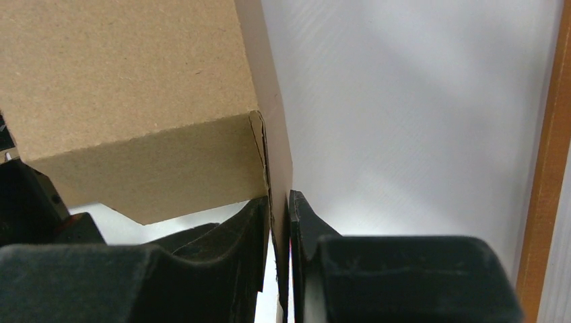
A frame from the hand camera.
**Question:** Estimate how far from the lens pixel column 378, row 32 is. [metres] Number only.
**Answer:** 0.241

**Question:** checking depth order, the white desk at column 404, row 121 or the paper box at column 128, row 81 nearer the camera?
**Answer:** paper box

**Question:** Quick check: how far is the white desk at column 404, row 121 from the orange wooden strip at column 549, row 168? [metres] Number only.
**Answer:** 0.137

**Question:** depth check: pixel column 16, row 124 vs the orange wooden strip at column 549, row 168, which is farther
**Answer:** orange wooden strip at column 549, row 168

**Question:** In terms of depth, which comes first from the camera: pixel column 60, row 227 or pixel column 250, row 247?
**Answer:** pixel column 250, row 247

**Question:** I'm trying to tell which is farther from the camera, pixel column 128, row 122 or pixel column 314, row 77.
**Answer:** pixel column 314, row 77

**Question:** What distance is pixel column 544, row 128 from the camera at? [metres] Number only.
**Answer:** 0.257

